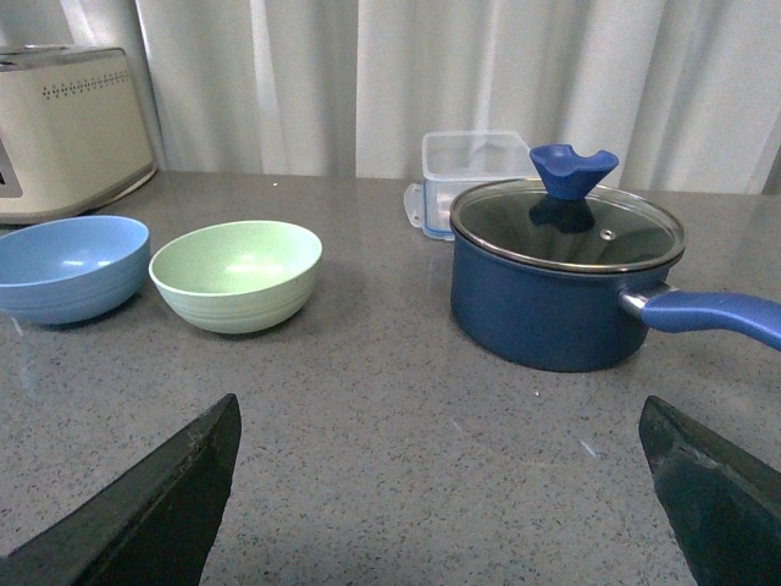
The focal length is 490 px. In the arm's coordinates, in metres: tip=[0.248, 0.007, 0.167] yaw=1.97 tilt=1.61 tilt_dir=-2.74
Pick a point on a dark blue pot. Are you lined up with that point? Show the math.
Dark blue pot: at (563, 287)
Going straight down, the gripper lands: below the image
Gap right in the image ≈ 0.094 m
Gap up in the image ≈ 0.188 m
Image right, in the arm's axes = (cos(yaw), sin(yaw)) = (cos(1.97), sin(1.97)) = (-0.389, 0.921)
Image up, in the arm's axes = (-sin(yaw), cos(yaw)) = (-0.921, -0.389)
Move = gap right * image right + gap up * image up = 0.094 * (-0.389, 0.921) + 0.188 * (-0.921, -0.389) = (-0.210, 0.013) m
Target = tip + move = (0.248, 0.007) + (-0.210, 0.013) = (0.038, 0.020) m
Distance to move = sqrt((-0.210)^2 + 0.013^2) = 0.210 m
Lined up (within 0.02 m)? 0.210 >= 0.02, so no
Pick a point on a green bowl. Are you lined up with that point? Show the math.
Green bowl: at (238, 272)
Going straight down, the gripper lands: below the image
Gap right in the image ≈ -0.149 m
Gap up in the image ≈ 0.315 m
Image right, in the arm's axes = (cos(yaw), sin(yaw)) = (cos(1.97), sin(1.97)) = (-0.389, 0.921)
Image up, in the arm's axes = (-sin(yaw), cos(yaw)) = (-0.921, -0.389)
Move = gap right * image right + gap up * image up = -0.149 * (-0.389, 0.921) + 0.315 * (-0.921, -0.389) = (-0.232, -0.260) m
Target = tip + move = (0.248, 0.007) + (-0.232, -0.260) = (0.016, -0.253) m
Distance to move = sqrt((-0.232)^2 + (-0.260)^2) = 0.348 m
Lined up (within 0.02 m)? 0.348 >= 0.02, so no
